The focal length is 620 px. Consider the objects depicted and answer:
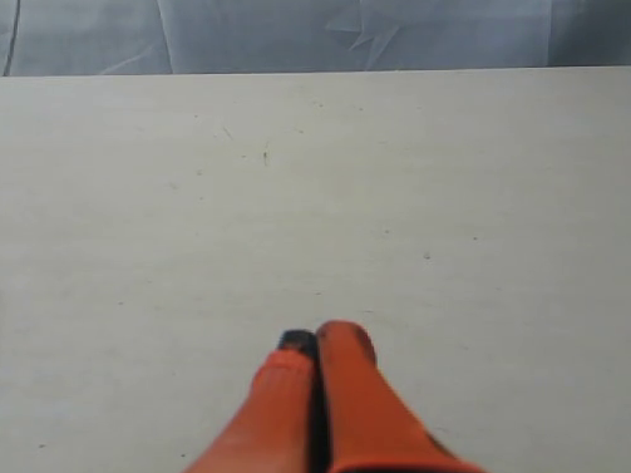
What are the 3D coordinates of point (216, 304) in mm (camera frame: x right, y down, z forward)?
(-60, 41, 379)

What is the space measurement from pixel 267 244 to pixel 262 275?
0.032 meters

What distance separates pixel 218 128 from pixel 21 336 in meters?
0.258

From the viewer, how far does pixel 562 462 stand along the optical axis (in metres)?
0.290

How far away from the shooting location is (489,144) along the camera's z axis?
510mm

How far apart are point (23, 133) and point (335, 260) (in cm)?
33.7

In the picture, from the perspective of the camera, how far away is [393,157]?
50.2cm

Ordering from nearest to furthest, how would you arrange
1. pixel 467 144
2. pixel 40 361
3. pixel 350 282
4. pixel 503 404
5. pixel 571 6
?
pixel 503 404, pixel 40 361, pixel 350 282, pixel 467 144, pixel 571 6

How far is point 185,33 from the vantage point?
0.740 metres

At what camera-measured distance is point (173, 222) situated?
1.464ft

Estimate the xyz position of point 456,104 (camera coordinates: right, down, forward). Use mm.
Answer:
(130, -122, 568)

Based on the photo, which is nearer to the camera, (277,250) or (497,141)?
(277,250)

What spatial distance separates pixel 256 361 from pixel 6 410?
130 mm

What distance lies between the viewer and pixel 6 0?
29.02 inches

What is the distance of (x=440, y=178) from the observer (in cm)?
47.5

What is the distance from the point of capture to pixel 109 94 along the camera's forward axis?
24.32 inches

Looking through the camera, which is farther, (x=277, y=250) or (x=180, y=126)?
(x=180, y=126)

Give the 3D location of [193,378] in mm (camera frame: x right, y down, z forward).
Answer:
(-65, 76, 336)

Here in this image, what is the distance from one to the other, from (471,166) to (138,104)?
1.059ft

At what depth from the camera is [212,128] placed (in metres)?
0.554

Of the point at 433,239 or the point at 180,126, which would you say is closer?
the point at 433,239

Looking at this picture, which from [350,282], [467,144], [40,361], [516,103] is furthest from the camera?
[516,103]

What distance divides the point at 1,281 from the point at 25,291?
0.022 meters
